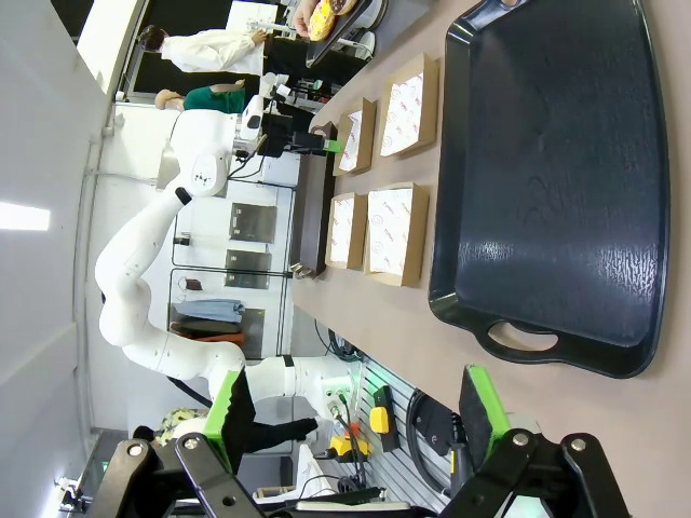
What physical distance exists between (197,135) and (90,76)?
10.016ft

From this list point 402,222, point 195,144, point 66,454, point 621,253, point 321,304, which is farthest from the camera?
point 66,454

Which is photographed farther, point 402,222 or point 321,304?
point 321,304

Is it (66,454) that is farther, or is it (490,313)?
(66,454)

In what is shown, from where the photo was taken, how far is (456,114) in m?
0.445

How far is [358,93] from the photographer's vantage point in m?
0.792

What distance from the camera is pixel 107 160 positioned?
336.0 cm

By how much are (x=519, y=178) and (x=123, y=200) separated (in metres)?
4.009

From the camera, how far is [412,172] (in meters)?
0.565

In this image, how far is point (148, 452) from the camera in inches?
3.26

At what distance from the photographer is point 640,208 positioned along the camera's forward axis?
23.3 cm

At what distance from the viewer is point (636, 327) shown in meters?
0.231

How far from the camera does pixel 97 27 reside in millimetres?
2880

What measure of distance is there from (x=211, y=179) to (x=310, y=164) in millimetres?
386

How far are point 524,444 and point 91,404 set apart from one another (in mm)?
4516

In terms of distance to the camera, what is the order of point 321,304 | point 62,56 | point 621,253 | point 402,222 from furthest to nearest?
point 62,56, point 321,304, point 402,222, point 621,253

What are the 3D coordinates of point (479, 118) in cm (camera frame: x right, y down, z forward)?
(15.1, -17.5, 41.9)

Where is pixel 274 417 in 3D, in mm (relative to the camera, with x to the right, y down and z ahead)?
(-873, 1715, 4225)

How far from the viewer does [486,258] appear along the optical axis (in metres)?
0.398

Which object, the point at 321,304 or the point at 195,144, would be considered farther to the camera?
the point at 321,304

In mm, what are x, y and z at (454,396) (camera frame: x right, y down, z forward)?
(119, 149, 427)

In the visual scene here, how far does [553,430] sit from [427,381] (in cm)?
20.9

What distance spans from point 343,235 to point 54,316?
314.3 centimetres
